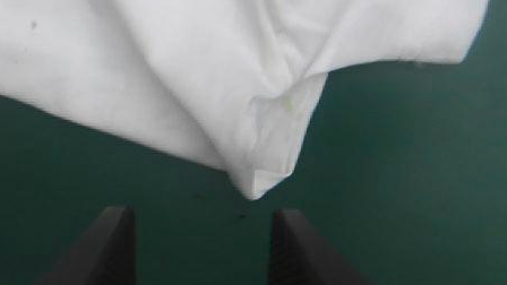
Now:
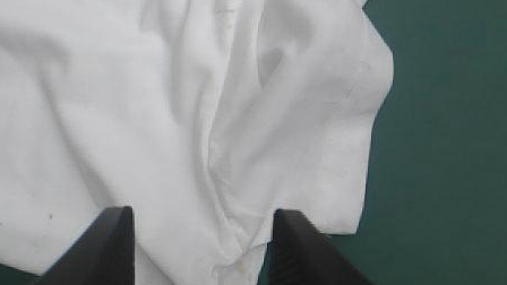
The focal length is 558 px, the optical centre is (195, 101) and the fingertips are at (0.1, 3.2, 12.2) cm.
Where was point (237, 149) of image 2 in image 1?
out of view
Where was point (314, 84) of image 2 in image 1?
out of view
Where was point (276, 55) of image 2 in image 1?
out of view
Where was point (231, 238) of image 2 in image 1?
[279, 61]
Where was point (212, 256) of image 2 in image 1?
[249, 85]
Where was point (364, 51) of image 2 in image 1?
out of view
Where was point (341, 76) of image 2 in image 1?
out of view
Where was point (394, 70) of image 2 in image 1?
out of view
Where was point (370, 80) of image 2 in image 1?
out of view
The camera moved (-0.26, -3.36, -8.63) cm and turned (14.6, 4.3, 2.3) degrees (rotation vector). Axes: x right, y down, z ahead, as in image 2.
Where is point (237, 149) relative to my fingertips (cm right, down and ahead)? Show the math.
Match in image 1: out of view, so can't triangulate
Estimated depth ≈ 28.3 cm
Right of the camera = (x - centre x) × depth / focal length = (237 - 195) × 28.3 / 558 = 2.1 cm
Down from the camera = (y - centre y) × depth / focal length = (149 - 101) × 28.3 / 558 = 2.4 cm
Offset = (right, down, depth) - fingertips = (2.1, 2.4, 28.3) - (0.1, 3.2, 12.2) = (2.0, -0.8, 16.1) cm
Between the fingers? no
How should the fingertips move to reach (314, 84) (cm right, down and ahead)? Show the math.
Match in image 1: out of view, so can't triangulate
Estimated depth ≈ 28.0 cm
Right of the camera = (x - centre x) × depth / focal length = (314 - 195) × 28.0 / 558 = 6.0 cm
Down from the camera = (y - centre y) × depth / focal length = (84 - 101) × 28.0 / 558 = -0.9 cm
Offset = (right, down, depth) - fingertips = (6.0, -0.9, 28.0) - (0.1, 3.2, 12.2) = (5.9, -4.1, 15.8) cm
Between the fingers? no
